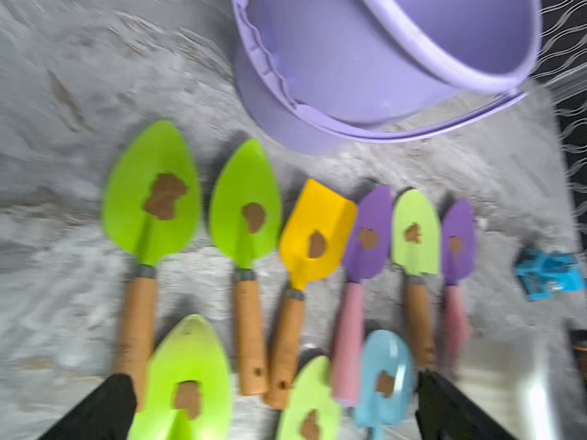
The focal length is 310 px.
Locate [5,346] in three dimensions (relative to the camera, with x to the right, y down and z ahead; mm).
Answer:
(-184, 76, 186)

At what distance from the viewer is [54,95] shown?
0.737 ft

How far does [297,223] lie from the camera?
295 millimetres

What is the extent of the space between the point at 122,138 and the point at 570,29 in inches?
30.36

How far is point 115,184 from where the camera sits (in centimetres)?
23.0

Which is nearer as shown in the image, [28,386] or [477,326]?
[28,386]

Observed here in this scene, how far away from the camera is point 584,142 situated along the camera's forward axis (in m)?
0.653

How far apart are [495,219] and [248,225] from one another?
411mm

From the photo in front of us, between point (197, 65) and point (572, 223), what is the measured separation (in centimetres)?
72.3

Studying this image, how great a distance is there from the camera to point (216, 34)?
30.4 cm

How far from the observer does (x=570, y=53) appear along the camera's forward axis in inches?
24.58

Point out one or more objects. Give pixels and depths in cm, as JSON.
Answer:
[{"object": "trowel", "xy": [237, 187], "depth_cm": 27.4}]

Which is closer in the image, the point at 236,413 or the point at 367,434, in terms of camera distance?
the point at 236,413

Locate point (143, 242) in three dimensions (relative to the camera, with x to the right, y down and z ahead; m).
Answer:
(-0.118, 0.016, 0.235)

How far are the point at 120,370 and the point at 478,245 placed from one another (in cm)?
46.4

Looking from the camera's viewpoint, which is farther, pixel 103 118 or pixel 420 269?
pixel 420 269

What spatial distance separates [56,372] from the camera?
0.197 m

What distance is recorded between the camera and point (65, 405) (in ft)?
0.643
